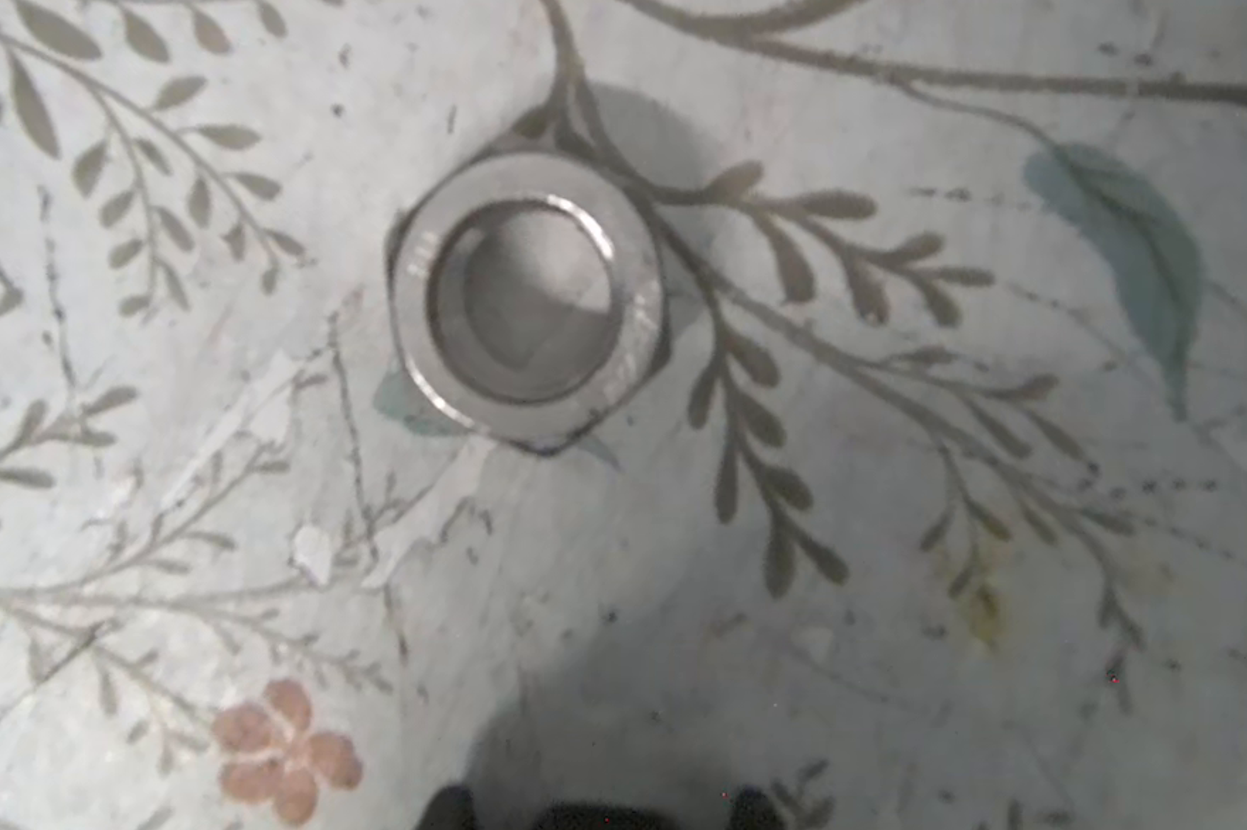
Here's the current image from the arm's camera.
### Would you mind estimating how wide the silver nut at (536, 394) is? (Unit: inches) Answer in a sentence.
For the silver nut at (536, 394), the width is 0.9 inches.

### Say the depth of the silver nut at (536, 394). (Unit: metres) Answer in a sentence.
The silver nut at (536, 394) sits 0.083 metres from the camera.

